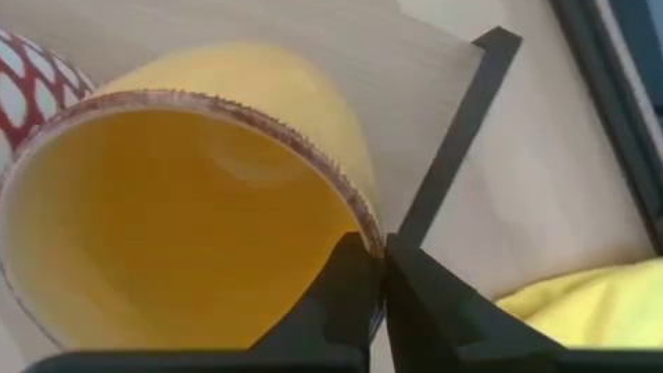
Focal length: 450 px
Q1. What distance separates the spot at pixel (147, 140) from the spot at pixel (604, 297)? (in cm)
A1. Approximately 35 centimetres

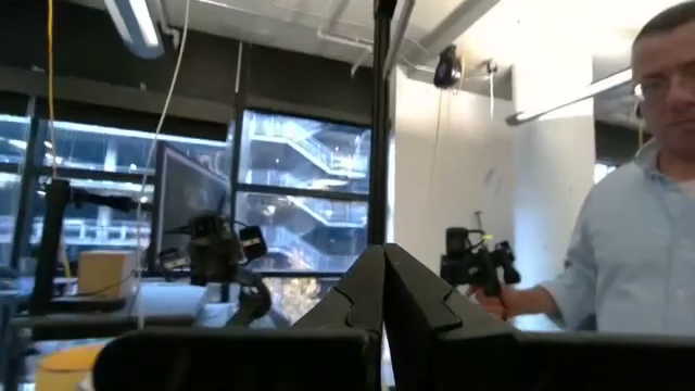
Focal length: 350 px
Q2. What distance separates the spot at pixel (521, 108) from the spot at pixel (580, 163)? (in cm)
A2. Approximately 77 centimetres

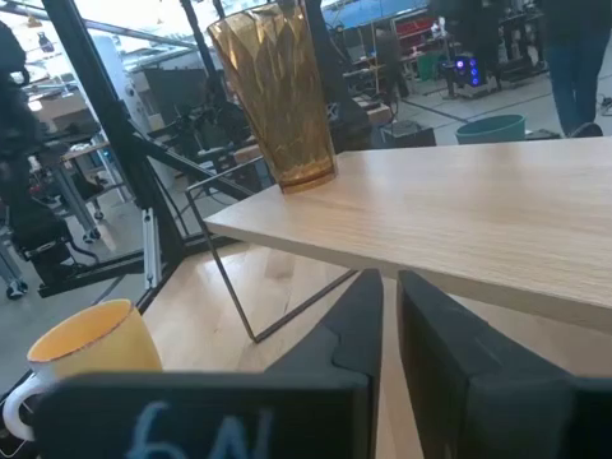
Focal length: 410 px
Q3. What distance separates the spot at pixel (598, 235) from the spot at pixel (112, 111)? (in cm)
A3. Approximately 67 centimetres

